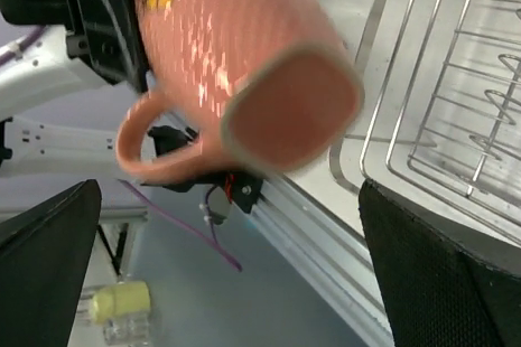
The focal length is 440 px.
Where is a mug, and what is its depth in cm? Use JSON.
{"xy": [247, 53], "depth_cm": 13.9}
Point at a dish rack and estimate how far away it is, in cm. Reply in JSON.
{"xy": [468, 64], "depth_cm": 39.0}
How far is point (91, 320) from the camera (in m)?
0.888
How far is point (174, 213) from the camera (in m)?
0.871
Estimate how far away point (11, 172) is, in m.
0.520
